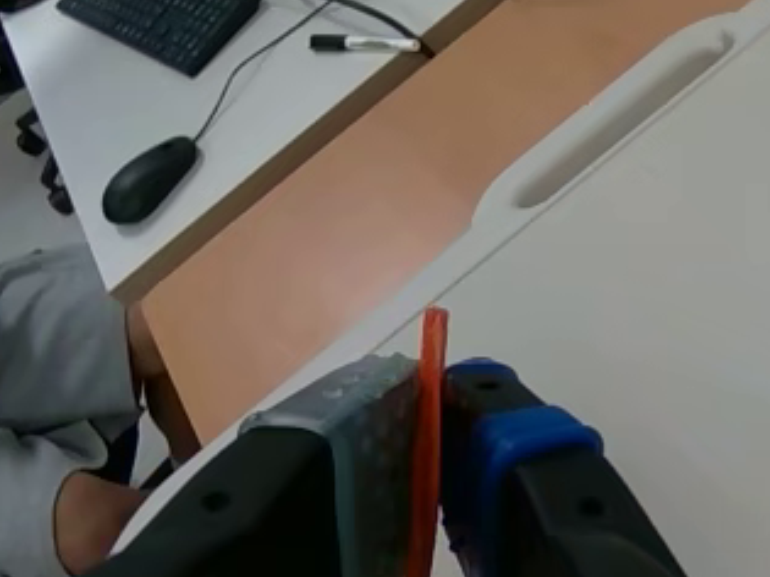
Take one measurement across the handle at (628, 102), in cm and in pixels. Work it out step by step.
Real size: about 12.6 cm
Endpoints: (479, 224), (735, 16)
Size in pixels = sqrt((735 - 479)^2 + (224 - 16)^2) = 330 px
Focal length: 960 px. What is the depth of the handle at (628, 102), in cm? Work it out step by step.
Depth = focal length * real size / size in pixels = 960 * 12.6 / 330 = 36.7 cm
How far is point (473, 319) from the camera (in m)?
0.338
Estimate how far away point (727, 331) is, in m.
0.295
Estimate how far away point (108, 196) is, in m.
0.858
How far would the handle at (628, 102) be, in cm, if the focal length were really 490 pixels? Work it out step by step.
Depth = focal length * real size / size in pixels = 490 * 12.6 / 330 = 18.7 cm
